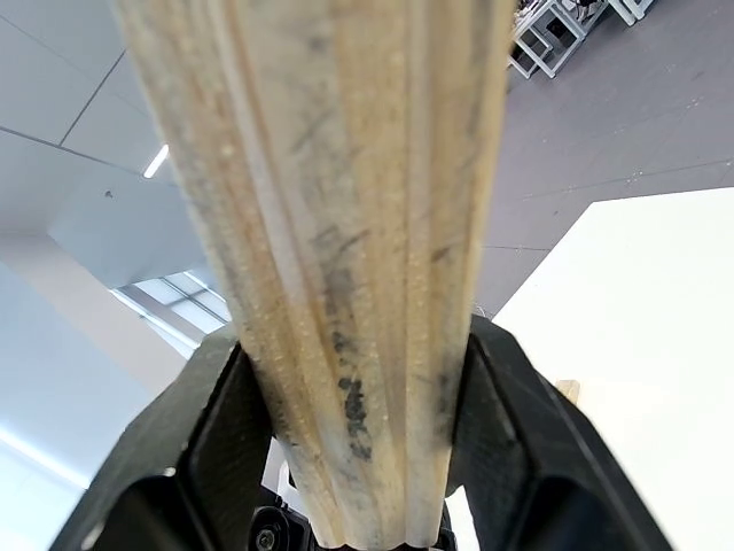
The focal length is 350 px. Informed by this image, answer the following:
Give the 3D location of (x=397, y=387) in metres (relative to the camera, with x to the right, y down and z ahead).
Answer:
(0.007, 0.018, 0.069)

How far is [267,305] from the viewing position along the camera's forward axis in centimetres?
6.1

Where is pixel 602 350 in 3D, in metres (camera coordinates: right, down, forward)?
(0.282, 0.062, 0.409)

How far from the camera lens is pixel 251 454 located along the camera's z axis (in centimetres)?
6.8

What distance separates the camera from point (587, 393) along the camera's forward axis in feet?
1.276

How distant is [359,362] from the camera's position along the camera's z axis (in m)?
0.068

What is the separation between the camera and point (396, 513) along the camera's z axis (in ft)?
0.301

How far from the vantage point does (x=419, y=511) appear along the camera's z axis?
9.1 cm

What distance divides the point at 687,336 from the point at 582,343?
0.112 metres

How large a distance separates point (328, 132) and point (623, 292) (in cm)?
50.0

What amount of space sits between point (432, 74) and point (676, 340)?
41.9 centimetres

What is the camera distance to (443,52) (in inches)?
2.37

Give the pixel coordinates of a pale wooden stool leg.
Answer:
(333, 230)

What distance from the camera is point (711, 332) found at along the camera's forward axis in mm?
321

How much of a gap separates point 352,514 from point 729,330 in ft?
1.300

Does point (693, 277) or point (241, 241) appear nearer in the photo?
point (241, 241)

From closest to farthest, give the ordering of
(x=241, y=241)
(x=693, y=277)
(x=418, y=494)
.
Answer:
(x=241, y=241)
(x=418, y=494)
(x=693, y=277)

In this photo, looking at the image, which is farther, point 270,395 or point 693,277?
point 693,277
